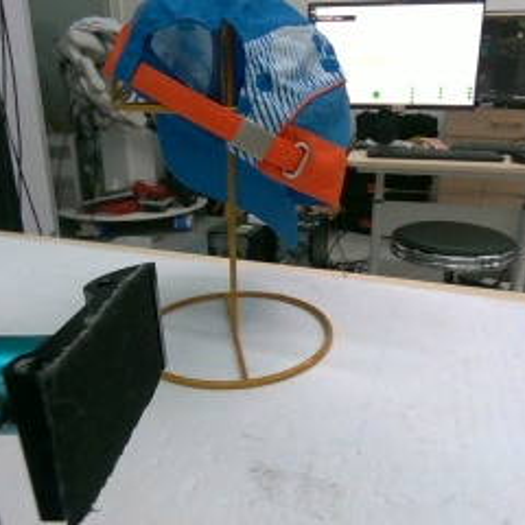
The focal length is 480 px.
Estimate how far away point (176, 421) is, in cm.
28.2
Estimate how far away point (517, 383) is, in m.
0.328
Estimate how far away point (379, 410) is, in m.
0.296
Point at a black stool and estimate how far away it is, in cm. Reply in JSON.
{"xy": [456, 246], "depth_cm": 116.3}
